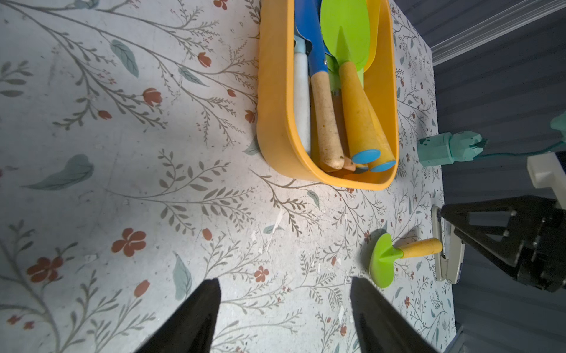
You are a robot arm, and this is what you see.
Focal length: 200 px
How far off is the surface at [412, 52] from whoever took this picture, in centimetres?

approximately 46.3 cm

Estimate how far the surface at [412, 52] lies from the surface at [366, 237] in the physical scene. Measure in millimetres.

approximately 440 mm

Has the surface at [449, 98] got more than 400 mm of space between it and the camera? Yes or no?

yes

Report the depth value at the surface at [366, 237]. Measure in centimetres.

approximately 28.2 cm

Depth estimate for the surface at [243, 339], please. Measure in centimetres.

approximately 16.2 cm

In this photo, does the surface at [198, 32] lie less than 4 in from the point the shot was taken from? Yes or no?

no

